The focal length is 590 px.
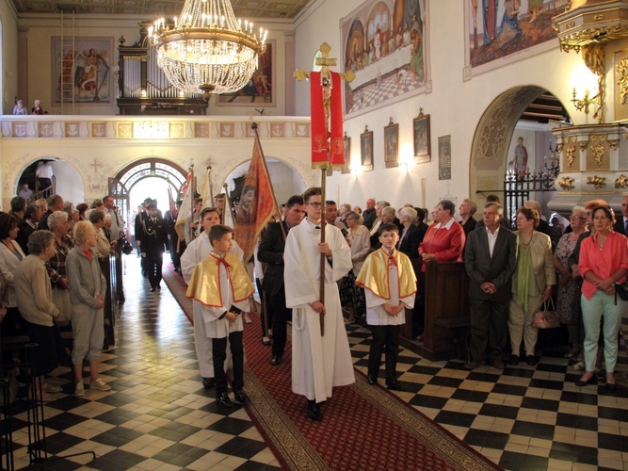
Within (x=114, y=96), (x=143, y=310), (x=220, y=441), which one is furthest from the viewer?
(x=114, y=96)

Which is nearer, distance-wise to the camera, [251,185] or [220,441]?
[220,441]

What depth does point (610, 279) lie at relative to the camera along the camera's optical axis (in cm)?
545

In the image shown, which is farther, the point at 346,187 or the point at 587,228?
the point at 346,187

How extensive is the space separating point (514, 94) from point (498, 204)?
521 cm

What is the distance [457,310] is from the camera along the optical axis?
681cm

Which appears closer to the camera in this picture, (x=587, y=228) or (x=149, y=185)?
(x=587, y=228)

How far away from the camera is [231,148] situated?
19663mm

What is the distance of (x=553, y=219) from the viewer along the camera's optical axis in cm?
1115

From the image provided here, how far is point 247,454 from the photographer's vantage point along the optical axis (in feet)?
13.8

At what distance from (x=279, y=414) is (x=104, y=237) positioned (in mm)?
3705

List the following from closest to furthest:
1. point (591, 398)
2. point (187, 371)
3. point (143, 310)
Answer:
point (591, 398) → point (187, 371) → point (143, 310)

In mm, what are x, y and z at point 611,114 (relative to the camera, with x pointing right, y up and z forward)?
(4131, 1680, 8228)

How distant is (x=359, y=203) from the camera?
1644 cm

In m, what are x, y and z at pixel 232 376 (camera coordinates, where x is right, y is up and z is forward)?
(-0.84, -1.45, 6.03)

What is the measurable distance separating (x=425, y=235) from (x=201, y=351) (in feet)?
11.0

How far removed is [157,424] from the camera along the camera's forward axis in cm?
479

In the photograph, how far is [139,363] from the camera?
662 centimetres

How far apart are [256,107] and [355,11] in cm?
695

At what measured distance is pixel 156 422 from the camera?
4832mm

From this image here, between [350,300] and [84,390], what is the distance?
4.20 meters

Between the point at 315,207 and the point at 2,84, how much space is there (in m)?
16.8

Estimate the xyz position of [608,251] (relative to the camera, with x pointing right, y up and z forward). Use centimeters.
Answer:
(276, -15, 555)
